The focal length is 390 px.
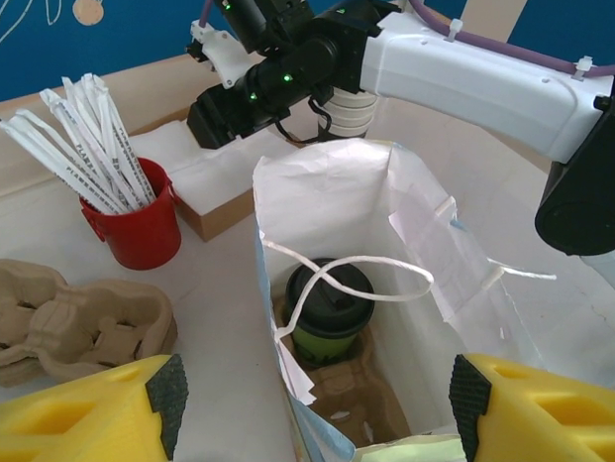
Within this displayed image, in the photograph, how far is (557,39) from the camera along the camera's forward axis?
2.126 ft

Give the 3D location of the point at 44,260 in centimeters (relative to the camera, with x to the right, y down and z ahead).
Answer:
(-34.9, 3.9, 51.4)

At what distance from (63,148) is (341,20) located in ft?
1.05

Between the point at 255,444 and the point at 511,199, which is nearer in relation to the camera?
the point at 255,444

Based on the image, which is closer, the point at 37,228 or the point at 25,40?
the point at 25,40

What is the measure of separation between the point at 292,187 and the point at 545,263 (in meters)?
0.46

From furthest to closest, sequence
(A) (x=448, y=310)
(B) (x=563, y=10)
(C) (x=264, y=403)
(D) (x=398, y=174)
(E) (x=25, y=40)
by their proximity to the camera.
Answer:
1. (B) (x=563, y=10)
2. (E) (x=25, y=40)
3. (C) (x=264, y=403)
4. (D) (x=398, y=174)
5. (A) (x=448, y=310)

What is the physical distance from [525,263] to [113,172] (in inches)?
22.81

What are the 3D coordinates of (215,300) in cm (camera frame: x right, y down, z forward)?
(-11.7, 8.9, 49.9)

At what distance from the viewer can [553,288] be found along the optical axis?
55.5cm

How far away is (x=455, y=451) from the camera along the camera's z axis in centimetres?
18.6

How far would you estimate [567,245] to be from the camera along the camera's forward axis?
313 millimetres

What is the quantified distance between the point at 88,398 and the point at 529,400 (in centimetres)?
8.0

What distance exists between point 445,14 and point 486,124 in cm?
61.9

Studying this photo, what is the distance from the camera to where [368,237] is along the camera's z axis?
0.39m

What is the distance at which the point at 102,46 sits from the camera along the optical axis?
534 mm

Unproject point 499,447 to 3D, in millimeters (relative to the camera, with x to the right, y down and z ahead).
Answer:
(36, 40, 72)

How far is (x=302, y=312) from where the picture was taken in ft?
1.20

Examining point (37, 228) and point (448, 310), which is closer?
point (448, 310)

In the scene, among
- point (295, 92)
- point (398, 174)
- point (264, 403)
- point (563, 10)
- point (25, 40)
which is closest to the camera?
point (398, 174)

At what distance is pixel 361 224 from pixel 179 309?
26.0cm

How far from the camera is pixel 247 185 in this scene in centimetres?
56.1

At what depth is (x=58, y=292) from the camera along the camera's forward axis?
39.7 cm
